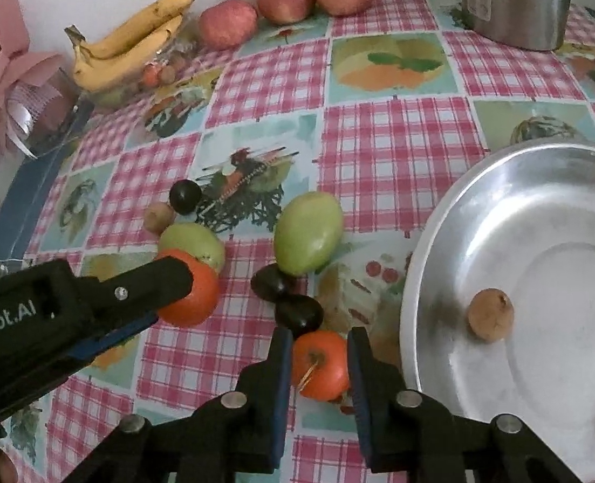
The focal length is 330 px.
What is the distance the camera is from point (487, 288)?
0.167 m

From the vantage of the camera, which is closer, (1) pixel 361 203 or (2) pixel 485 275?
(2) pixel 485 275

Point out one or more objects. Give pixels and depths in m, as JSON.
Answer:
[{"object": "round silver metal pan", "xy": [431, 227], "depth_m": 0.161}, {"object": "yellow bananas", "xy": [131, 39], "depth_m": 0.372}]

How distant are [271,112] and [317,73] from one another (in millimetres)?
63

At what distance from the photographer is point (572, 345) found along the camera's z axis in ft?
0.441

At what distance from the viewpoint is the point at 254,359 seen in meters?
0.195

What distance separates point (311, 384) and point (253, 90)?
284 mm

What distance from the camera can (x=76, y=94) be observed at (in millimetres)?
520

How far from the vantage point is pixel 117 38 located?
0.364 metres

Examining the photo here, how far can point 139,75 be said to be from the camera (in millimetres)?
386

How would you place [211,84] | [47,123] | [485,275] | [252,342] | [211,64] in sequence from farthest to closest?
[47,123]
[211,64]
[211,84]
[252,342]
[485,275]

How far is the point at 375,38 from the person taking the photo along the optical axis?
30.3 cm

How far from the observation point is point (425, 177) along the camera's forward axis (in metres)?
0.212

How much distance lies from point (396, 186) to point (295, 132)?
4.06 inches

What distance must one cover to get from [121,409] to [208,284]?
151 mm

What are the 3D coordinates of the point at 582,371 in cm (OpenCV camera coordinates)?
(16.2, 7.3, 12.5)

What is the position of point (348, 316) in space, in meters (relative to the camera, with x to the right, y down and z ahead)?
(0.030, 0.044, 0.189)

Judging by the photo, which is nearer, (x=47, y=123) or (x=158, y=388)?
(x=158, y=388)
